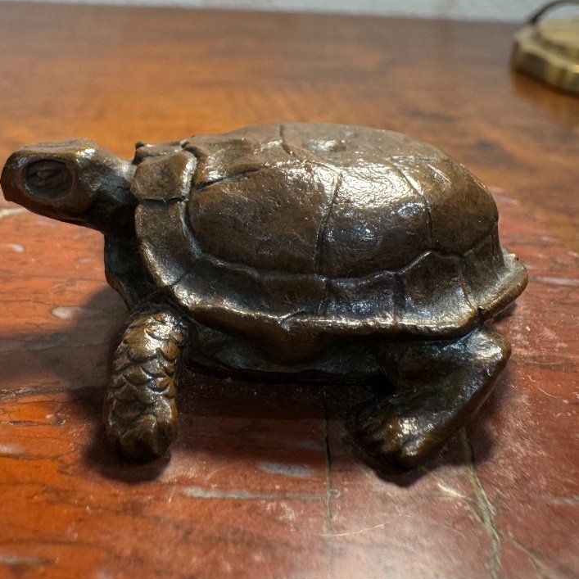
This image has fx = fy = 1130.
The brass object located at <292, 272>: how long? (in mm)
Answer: 98
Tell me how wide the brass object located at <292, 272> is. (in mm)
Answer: 69
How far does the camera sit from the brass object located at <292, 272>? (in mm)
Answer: 209
